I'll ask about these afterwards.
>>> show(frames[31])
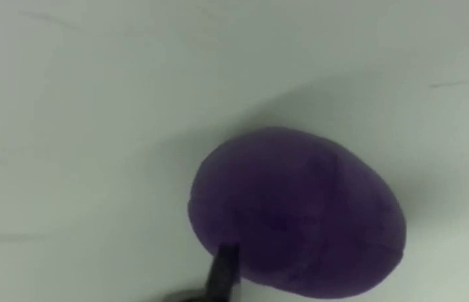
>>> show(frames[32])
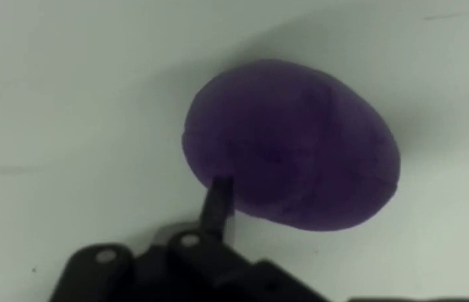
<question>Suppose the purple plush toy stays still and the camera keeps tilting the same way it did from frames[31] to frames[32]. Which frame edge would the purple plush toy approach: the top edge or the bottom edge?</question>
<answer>The top edge</answer>
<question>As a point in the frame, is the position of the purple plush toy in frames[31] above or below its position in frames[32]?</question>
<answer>Below</answer>
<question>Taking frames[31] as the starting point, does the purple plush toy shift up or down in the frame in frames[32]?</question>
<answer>Up</answer>
